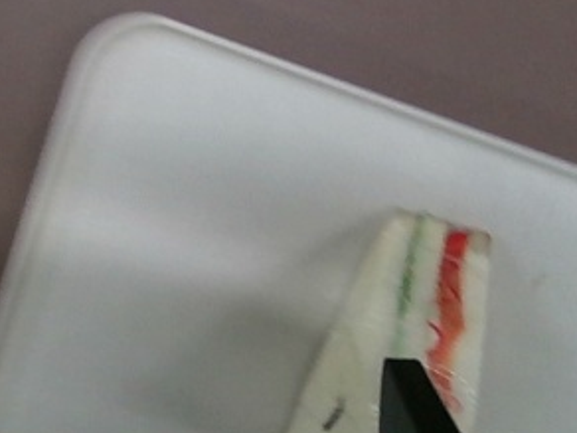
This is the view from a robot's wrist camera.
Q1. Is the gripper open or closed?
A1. Can't tell, only one finger shows

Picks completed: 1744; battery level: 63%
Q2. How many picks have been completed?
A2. 1744 picks have been completed.

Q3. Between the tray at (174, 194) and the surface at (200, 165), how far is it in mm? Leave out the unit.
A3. 19

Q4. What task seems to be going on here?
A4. A gripper seems to be picking up or putting down a sandwich-like wedge.

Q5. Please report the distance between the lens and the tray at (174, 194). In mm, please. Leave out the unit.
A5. 360

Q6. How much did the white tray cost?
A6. The photo can't show what the tray cost, so I can't tell.

